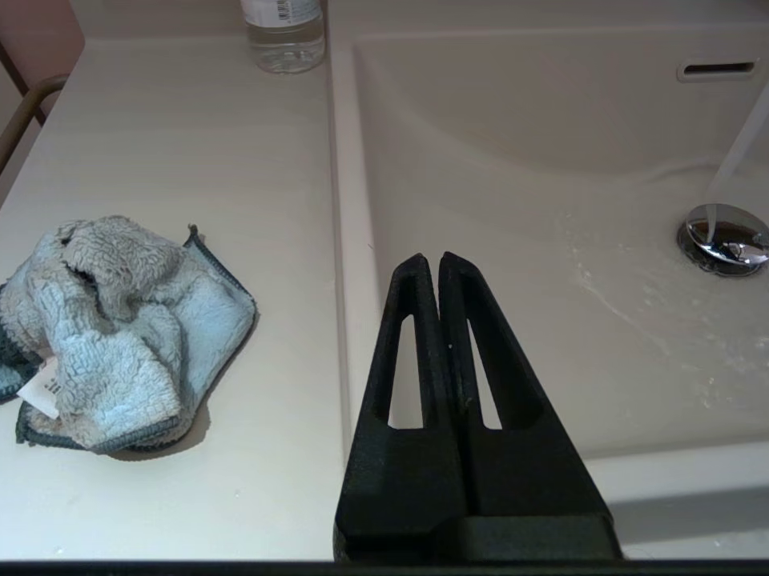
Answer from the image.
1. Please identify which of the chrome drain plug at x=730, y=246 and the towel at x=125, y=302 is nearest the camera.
towel
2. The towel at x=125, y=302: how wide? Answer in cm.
14.3
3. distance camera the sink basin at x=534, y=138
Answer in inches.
17.4
